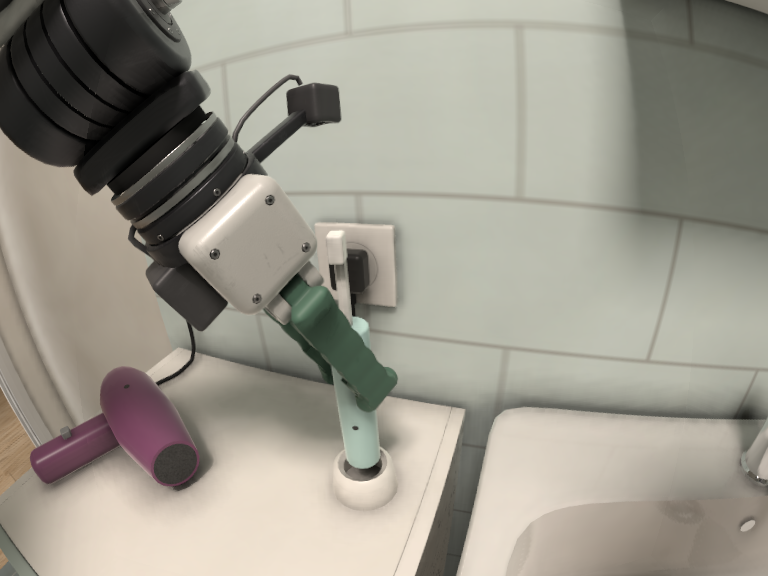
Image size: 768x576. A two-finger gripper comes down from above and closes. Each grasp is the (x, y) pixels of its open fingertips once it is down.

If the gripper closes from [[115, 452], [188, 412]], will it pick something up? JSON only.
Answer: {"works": true}

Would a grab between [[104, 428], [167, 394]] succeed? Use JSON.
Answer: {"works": true}

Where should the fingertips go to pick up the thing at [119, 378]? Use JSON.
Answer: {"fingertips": [[107, 436], [176, 399]]}

